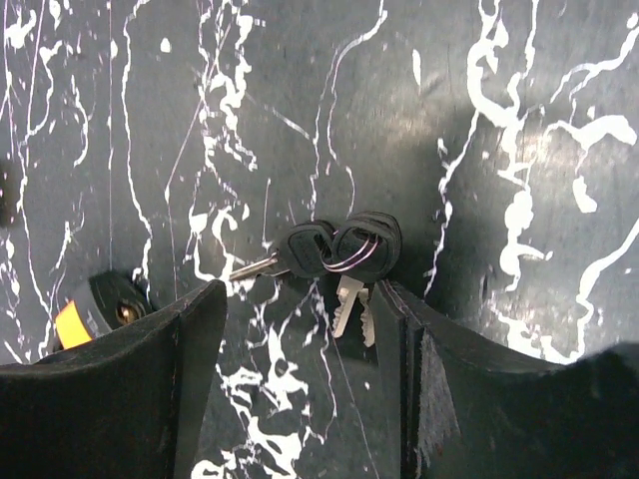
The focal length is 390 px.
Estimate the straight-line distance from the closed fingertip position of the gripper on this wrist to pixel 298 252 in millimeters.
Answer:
13

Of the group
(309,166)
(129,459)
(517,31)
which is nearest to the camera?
(129,459)

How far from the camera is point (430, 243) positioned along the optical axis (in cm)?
14.4

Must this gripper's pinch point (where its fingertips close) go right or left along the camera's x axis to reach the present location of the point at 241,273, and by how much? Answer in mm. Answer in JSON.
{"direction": "left", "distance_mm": 26}

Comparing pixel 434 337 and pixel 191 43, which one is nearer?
pixel 434 337

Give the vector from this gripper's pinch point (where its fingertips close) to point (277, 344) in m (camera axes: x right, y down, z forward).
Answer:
(-0.011, 0.028, 0.024)

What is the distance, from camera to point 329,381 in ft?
0.56

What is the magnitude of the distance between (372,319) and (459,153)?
0.233 feet

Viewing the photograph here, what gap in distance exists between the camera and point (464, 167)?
13.5 centimetres

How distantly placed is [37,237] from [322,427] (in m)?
0.18

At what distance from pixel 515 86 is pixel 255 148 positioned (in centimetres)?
9.6

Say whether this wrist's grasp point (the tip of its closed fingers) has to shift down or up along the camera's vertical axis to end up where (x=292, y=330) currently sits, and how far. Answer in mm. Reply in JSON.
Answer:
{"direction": "down", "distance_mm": 21}

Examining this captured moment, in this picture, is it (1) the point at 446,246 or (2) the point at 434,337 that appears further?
(1) the point at 446,246

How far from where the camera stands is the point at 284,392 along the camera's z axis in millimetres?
178

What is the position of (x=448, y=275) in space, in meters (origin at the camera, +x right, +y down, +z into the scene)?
(0.047, 0.012, 0.145)

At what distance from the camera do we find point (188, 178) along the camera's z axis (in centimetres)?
17.0

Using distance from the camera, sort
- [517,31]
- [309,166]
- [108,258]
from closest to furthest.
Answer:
[517,31] → [309,166] → [108,258]

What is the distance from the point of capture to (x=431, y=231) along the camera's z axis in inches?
5.64

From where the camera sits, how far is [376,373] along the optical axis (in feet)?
0.53

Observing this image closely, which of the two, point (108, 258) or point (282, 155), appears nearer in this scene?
point (282, 155)

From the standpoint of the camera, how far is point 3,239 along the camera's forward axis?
214mm

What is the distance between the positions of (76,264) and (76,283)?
0.42 inches

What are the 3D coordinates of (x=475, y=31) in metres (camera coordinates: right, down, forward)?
(0.050, -0.068, 0.126)

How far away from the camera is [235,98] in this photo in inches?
6.12

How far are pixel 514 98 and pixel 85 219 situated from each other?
0.637 ft

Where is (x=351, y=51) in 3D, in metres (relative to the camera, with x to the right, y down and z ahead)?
(0.011, -0.068, 0.139)
